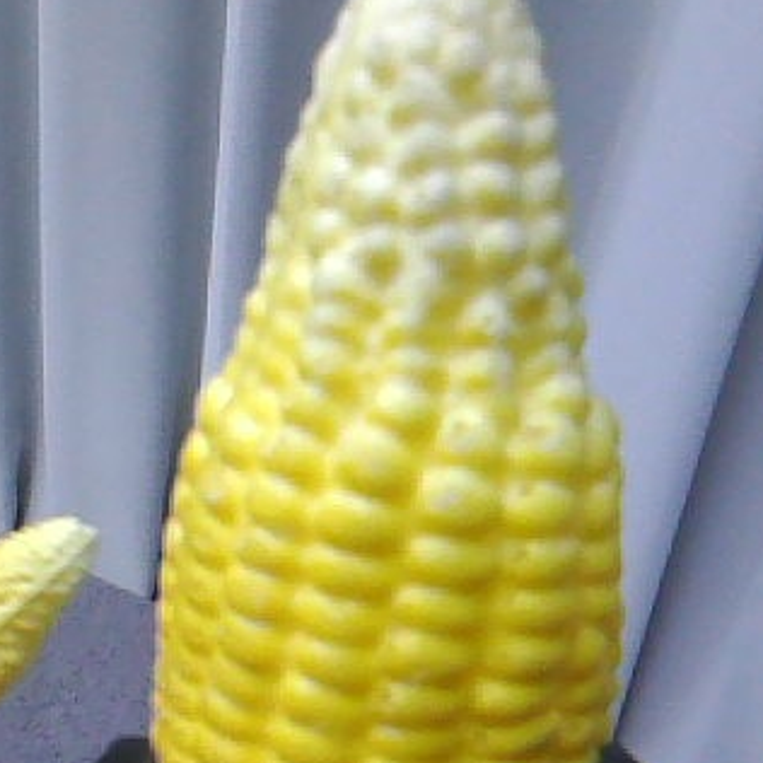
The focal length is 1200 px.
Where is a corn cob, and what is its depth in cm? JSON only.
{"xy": [389, 604], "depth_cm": 9.0}
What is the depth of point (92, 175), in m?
0.716
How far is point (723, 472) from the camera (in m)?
0.616
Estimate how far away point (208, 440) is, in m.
0.098
